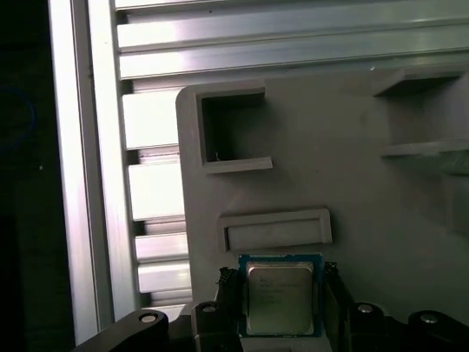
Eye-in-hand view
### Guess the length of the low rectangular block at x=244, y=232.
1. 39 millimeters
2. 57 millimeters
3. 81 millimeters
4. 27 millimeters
2.

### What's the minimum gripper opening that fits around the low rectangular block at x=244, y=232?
17 millimeters

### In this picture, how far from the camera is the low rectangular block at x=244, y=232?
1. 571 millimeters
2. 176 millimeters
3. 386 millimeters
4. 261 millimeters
2.

